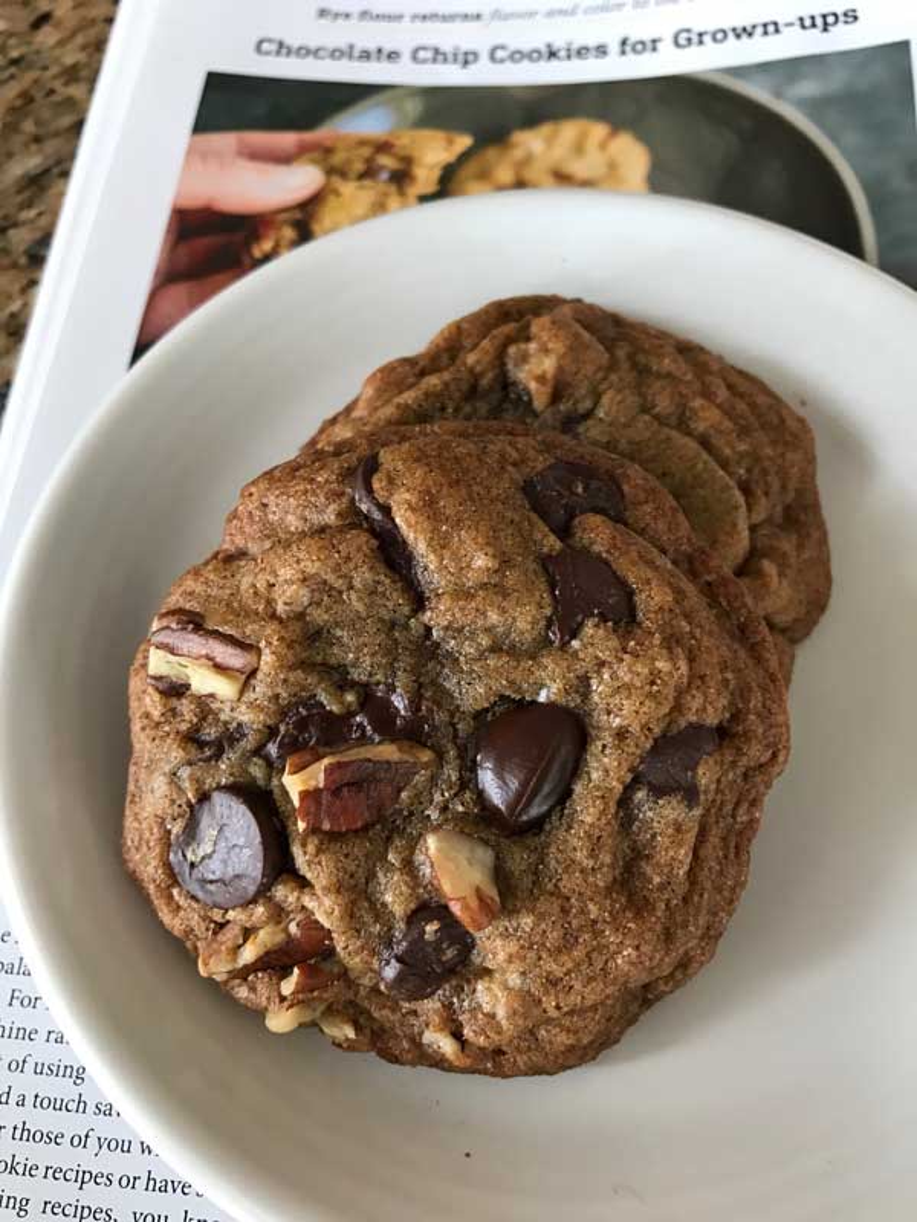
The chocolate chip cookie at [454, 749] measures 8.3 centimetres across.
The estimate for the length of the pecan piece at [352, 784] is 1.8 centimetres.
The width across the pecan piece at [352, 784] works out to 1.0 centimetres.
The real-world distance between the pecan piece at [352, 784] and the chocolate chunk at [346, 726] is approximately 0.8 centimetres.
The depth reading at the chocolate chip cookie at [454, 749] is 20.2 centimetres.
